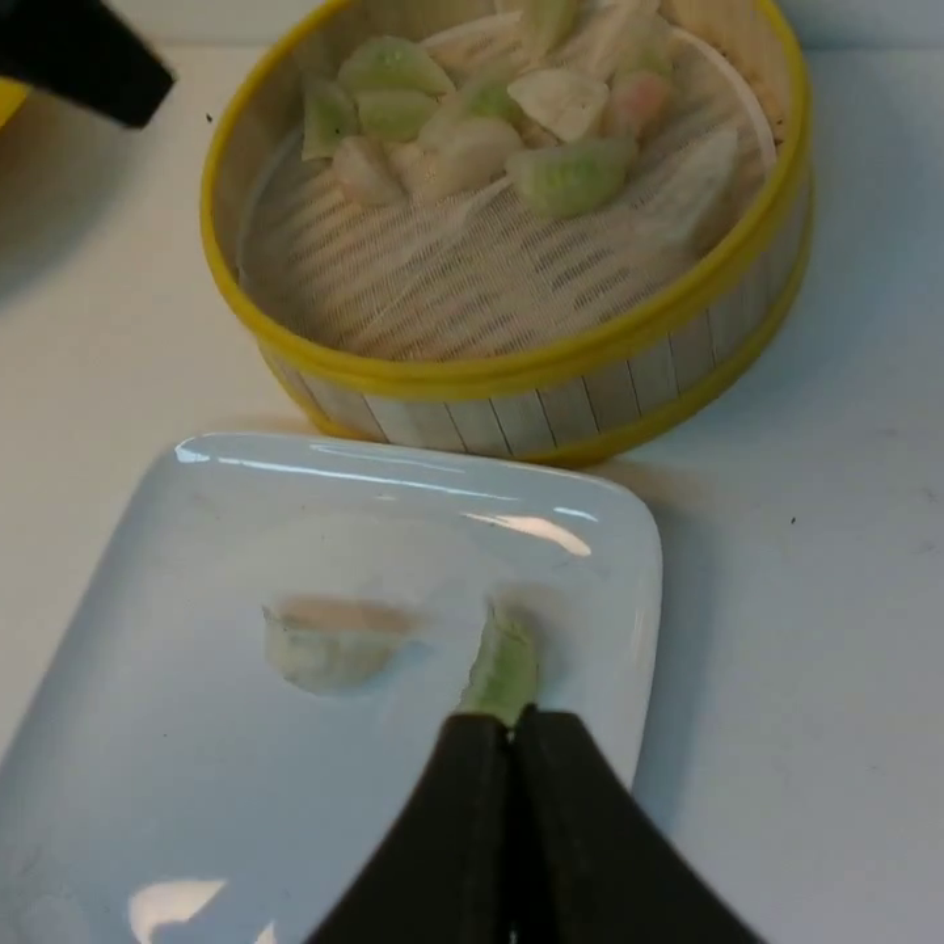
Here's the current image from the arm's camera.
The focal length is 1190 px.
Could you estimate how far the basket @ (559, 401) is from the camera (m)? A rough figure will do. That's 0.46 metres.
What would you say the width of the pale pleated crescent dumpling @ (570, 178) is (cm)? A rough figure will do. Around 3 centimetres, I'd say.
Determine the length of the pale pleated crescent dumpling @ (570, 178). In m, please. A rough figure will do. 0.05 metres end to end.
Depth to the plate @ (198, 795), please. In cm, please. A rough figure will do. It's about 45 centimetres away.
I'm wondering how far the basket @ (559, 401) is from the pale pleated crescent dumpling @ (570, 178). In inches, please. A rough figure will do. Roughly 5 inches.
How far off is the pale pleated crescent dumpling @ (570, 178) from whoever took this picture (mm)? The pale pleated crescent dumpling @ (570, 178) sits about 515 millimetres away.
